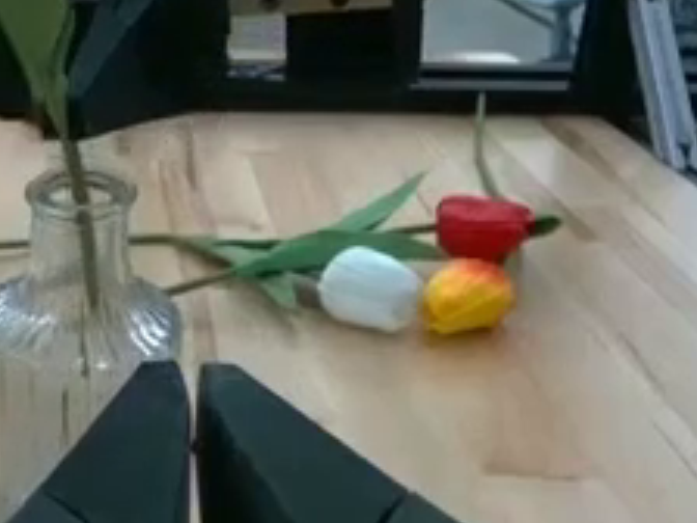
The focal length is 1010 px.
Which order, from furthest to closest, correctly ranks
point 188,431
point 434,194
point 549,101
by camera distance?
1. point 549,101
2. point 434,194
3. point 188,431

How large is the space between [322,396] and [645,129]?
40.4 cm

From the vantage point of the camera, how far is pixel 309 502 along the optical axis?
0.074m

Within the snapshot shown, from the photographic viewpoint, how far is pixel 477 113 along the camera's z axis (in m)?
0.700

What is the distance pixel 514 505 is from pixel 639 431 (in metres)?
0.073

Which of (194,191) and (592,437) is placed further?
(194,191)

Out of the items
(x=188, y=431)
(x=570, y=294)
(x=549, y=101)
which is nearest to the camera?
(x=188, y=431)

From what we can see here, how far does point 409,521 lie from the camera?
2.86 inches

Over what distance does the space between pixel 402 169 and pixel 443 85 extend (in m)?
0.125

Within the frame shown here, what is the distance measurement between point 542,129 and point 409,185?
0.169m

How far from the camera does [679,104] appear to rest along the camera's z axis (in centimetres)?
69.1

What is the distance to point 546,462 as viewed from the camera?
38.9 cm

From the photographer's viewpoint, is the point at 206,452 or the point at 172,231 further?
the point at 172,231

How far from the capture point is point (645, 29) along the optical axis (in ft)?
2.330

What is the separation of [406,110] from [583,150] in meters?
0.116

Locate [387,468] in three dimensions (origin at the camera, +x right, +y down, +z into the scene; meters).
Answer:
(0.012, 0.073, 0.370)

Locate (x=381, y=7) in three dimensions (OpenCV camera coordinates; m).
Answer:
(0.008, -0.074, 0.304)

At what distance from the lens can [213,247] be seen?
1.616ft

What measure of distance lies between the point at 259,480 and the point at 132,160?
0.529 meters

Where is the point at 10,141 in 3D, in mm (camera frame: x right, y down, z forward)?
(-207, -74, 595)

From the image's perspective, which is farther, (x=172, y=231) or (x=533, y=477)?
(x=172, y=231)

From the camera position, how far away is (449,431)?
0.395m

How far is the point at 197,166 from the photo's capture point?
23.37 inches
